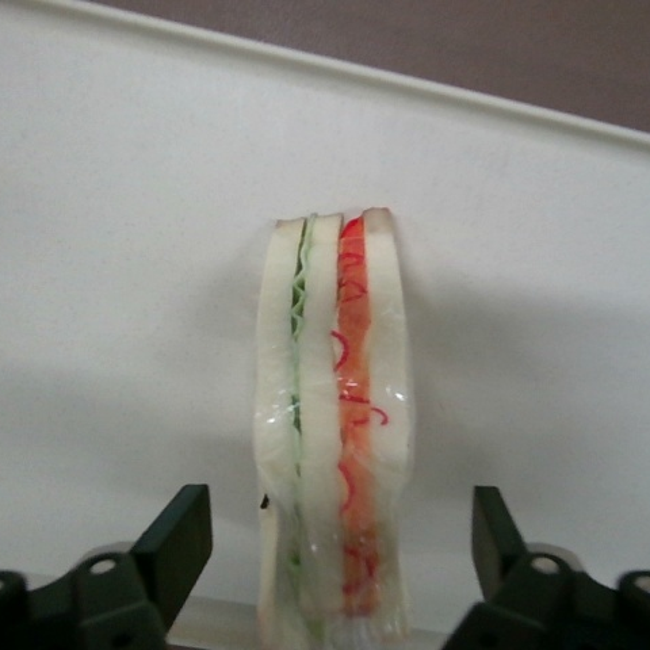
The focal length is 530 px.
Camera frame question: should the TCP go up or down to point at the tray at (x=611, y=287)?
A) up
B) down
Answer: A
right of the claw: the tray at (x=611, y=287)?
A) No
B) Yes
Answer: B
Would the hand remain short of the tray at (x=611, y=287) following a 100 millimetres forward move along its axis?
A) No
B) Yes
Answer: A
